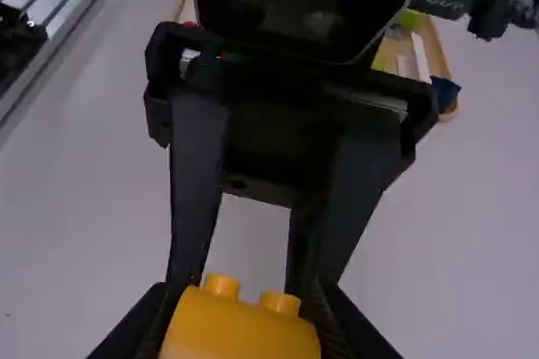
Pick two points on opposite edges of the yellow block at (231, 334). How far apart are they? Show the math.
Actual size ≈ 3.2 cm
Edges: (165, 334), (316, 334)
Size in the image = 316 - 165 = 151 px
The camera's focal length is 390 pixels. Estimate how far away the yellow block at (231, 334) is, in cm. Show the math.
Distance = focal length × actual size / size in the image = 390 × 3.2 / 151 = 8.3 cm
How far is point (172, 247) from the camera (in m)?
0.116
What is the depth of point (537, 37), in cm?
60.7
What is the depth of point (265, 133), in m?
0.139
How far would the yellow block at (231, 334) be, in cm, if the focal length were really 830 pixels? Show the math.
Distance = focal length × actual size / size in the image = 830 × 3.2 / 151 = 17.6 cm
